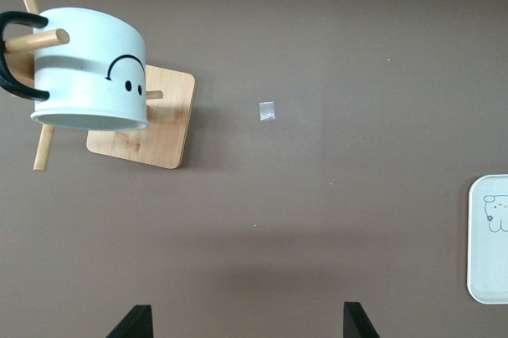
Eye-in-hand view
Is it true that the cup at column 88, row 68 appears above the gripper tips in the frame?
yes
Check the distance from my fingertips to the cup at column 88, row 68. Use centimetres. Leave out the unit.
23.1
